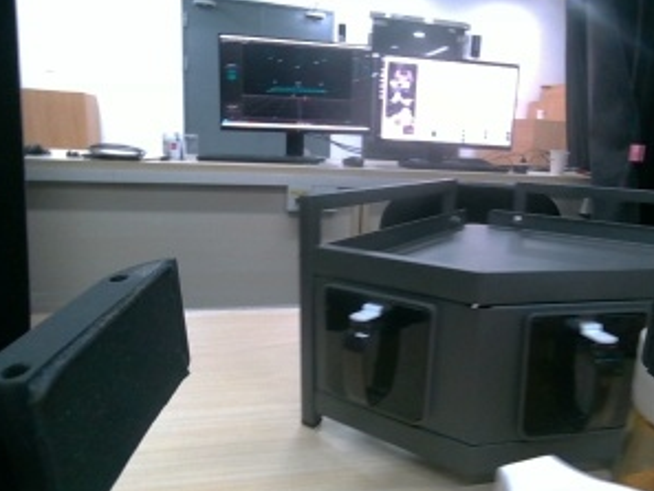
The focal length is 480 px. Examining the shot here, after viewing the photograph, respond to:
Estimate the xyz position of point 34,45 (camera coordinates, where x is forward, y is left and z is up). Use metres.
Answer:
(3.508, 2.034, 1.401)

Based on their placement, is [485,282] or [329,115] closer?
[485,282]

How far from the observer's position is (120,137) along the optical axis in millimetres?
3700

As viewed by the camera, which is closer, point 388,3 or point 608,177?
point 608,177

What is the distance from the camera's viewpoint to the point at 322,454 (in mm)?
306

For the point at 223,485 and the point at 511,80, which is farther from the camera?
the point at 511,80

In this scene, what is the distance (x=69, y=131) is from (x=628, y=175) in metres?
3.552

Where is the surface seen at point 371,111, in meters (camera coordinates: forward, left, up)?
(2.001, -0.188, 0.563)

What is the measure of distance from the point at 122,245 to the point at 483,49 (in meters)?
3.448

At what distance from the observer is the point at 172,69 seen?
3.667m

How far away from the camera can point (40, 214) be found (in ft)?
5.123

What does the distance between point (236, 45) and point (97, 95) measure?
2.207m

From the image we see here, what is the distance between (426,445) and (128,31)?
397.0cm

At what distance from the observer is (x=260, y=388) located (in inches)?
15.28

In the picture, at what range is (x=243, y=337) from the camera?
487 mm

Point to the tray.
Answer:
(518,271)

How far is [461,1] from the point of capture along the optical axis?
12.624 feet

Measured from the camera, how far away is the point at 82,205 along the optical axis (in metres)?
1.581
